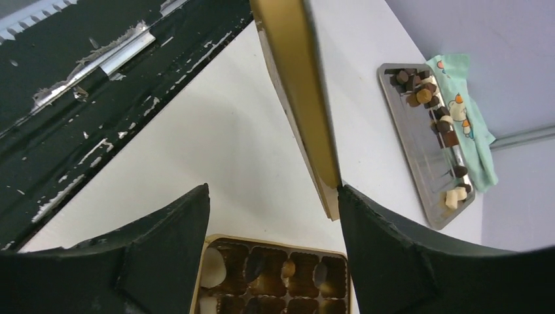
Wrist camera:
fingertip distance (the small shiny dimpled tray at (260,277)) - 0.158 m
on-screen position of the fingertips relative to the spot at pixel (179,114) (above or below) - below
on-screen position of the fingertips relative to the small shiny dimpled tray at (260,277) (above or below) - above
